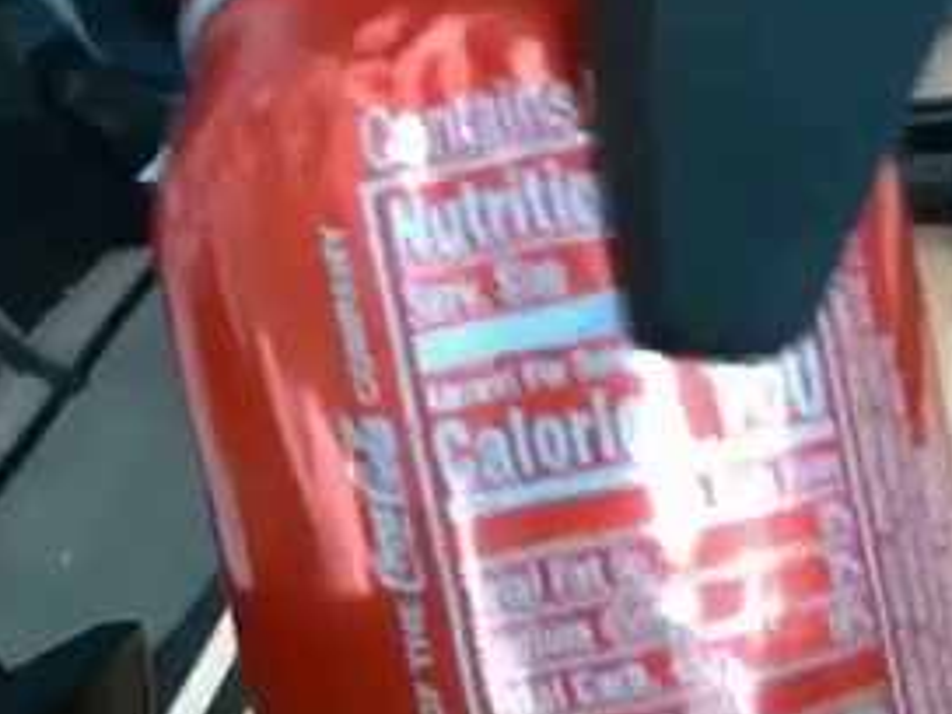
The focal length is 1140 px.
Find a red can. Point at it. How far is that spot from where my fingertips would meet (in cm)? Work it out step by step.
Where the fingertips would meet: at (596, 668), depth ~ 10.9 cm
Red can: at (600, 575), depth ~ 7.7 cm
Forward = object depth - fingertip depth = 7.7 - 10.9 = -3.2 cm
Right of the fingertips ~ -0.3 cm
Down from the fingertips ~ -1.2 cm
Distance = sqrt(forward**2 + right**2 + down**2) = sqrt((-3.2)**2 + (-0.3)**2 + (-1.2)**2) = 3.4 cm
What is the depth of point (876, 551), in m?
0.08
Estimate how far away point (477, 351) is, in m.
0.08
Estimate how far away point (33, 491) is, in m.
2.17
